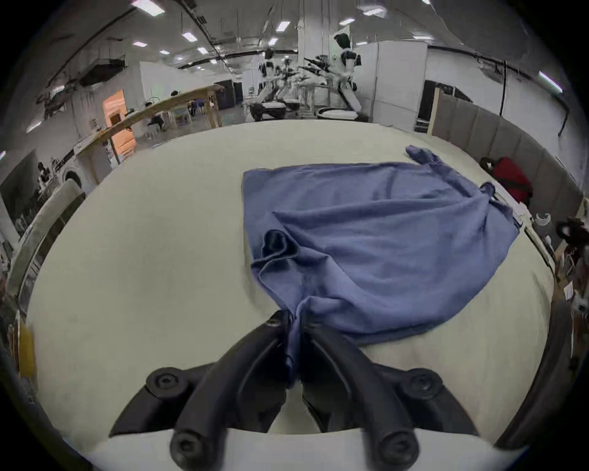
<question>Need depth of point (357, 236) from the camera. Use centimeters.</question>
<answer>15.7</answer>
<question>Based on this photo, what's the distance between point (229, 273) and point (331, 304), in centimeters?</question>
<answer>9.7</answer>
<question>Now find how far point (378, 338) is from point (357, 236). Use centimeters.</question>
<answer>9.2</answer>
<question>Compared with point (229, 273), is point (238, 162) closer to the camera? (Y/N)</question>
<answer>N</answer>
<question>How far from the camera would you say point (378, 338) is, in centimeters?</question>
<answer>10.7</answer>
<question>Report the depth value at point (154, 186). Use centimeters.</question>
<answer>30.2</answer>
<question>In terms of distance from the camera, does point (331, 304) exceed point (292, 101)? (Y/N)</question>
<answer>N</answer>
